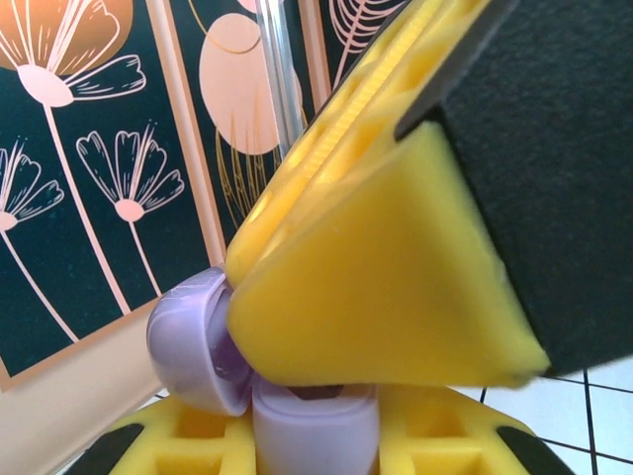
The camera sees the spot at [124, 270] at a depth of 0.532 meters.
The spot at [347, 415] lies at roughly 0.056 meters from the camera.
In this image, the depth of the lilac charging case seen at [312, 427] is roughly 0.055 meters.
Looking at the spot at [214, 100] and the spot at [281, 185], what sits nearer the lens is the spot at [281, 185].
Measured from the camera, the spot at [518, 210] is 0.038 meters away.
